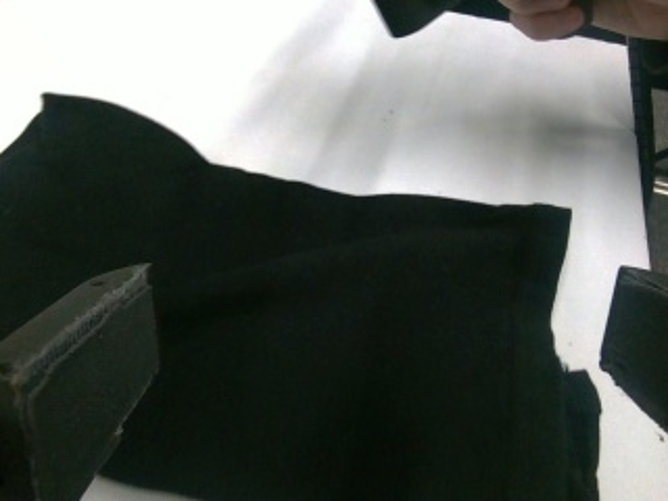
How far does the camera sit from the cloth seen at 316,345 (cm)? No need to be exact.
21 centimetres

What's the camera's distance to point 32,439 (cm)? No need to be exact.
5 centimetres

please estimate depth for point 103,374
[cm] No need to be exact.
7 centimetres

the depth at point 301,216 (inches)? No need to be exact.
10 inches

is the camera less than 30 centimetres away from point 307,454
yes

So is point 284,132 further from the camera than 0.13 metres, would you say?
yes

